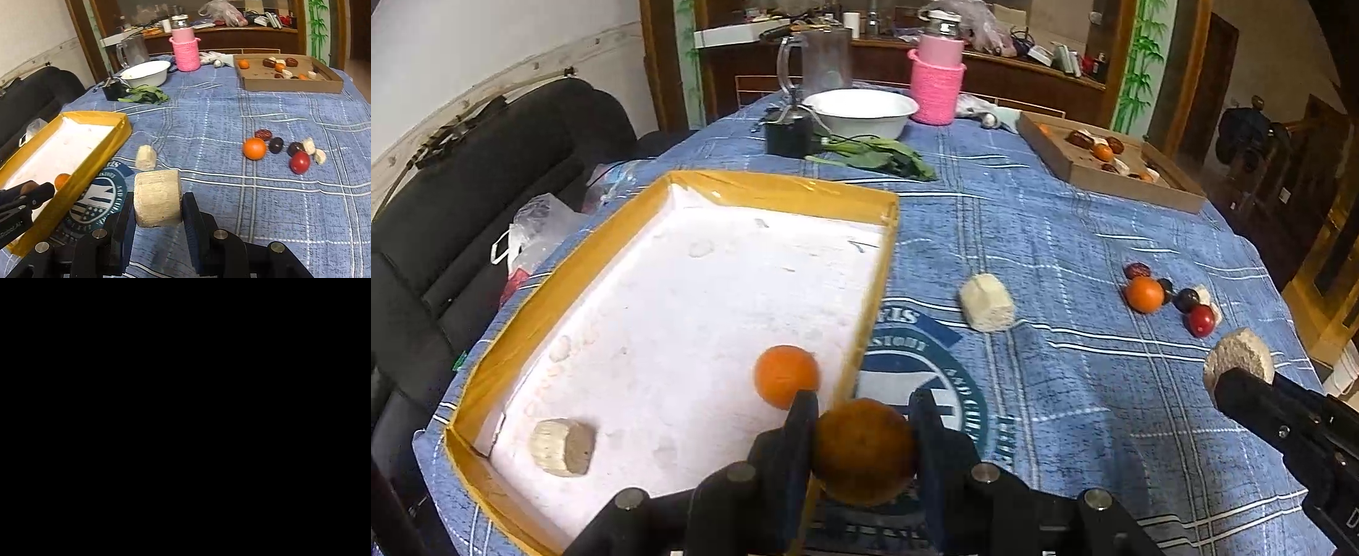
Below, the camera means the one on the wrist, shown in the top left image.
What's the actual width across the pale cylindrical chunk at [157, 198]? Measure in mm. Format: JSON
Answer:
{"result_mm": 27}
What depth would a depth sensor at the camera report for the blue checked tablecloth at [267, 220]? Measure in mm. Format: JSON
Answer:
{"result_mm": 178}
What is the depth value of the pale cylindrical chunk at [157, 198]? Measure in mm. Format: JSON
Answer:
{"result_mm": 104}
